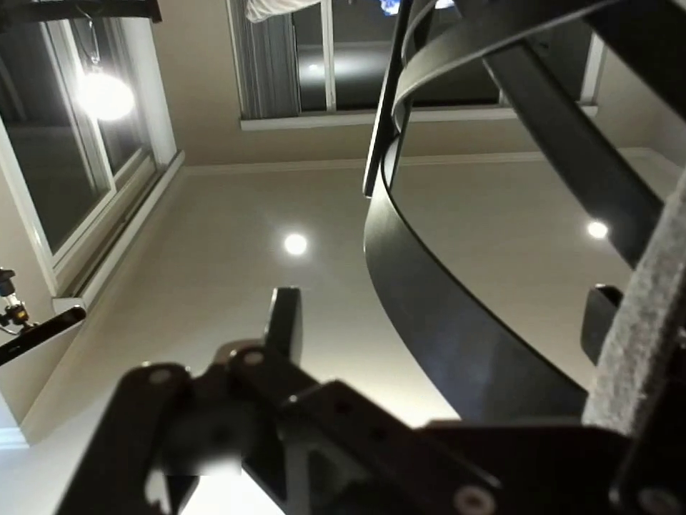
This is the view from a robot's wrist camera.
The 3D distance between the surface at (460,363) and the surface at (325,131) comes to 438 cm.
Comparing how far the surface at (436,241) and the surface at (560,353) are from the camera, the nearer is the surface at (560,353).
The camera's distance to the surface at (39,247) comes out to 235 cm.
